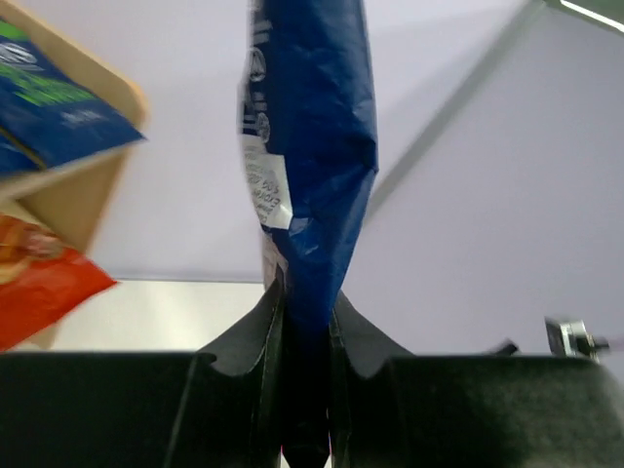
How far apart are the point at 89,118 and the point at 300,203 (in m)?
0.349

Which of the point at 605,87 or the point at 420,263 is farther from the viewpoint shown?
the point at 420,263

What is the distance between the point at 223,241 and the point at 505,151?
0.674m

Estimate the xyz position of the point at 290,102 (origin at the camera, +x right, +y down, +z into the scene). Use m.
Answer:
(-0.005, -0.031, 0.088)

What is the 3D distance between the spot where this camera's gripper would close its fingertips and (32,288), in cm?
41.3

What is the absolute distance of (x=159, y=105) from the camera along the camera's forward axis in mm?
594

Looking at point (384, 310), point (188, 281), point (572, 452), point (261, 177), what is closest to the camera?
point (572, 452)

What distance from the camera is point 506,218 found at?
83.3 centimetres

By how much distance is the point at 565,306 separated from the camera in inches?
29.05

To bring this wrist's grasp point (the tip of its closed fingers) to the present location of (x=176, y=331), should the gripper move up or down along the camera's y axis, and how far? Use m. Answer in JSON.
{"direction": "down", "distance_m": 0.178}

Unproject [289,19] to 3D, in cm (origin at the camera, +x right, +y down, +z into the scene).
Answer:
(-0.5, -4.7, 8.2)

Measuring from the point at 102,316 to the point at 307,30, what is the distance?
785 millimetres

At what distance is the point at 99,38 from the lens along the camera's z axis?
0.497m

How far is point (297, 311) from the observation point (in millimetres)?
97

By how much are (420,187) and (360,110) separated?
3.117 ft

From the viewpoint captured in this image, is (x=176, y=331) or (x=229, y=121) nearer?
(x=229, y=121)

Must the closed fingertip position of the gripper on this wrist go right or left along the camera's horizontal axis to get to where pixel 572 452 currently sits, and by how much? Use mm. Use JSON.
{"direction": "right", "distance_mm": 22}

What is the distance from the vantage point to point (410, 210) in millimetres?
1005

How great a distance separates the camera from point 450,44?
786 mm

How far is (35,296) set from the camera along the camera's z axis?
1.366 feet

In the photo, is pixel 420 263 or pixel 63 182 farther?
pixel 420 263

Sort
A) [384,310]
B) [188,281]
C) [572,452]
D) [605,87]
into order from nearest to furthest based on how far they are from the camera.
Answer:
[572,452]
[605,87]
[188,281]
[384,310]

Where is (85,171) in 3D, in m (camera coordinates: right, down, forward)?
(-0.283, -0.082, 0.467)

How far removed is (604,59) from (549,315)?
51.2cm

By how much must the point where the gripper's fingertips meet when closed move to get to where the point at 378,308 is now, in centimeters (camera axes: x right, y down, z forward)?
(18.1, 17.6, 89.7)

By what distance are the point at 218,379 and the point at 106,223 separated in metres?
0.761

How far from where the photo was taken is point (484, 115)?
0.890 meters
